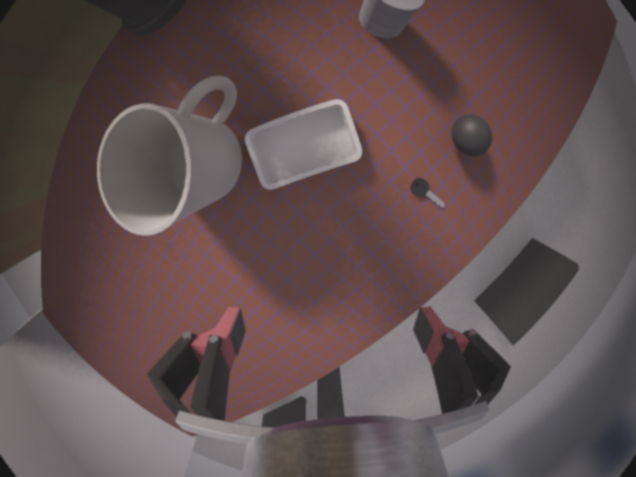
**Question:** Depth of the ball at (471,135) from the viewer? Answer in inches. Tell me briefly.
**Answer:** The camera sees the ball at (471,135) at a depth of 6.7 inches.

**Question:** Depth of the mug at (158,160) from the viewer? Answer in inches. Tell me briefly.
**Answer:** The camera sees the mug at (158,160) at a depth of 7.4 inches.

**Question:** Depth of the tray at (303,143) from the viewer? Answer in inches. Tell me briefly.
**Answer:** The camera sees the tray at (303,143) at a depth of 8.2 inches.

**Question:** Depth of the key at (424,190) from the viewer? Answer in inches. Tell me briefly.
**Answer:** The camera sees the key at (424,190) at a depth of 8.8 inches.

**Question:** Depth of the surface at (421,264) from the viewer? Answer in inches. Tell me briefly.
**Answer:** The camera sees the surface at (421,264) at a depth of 10.0 inches.

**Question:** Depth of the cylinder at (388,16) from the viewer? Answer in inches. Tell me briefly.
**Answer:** The camera sees the cylinder at (388,16) at a depth of 5.2 inches.

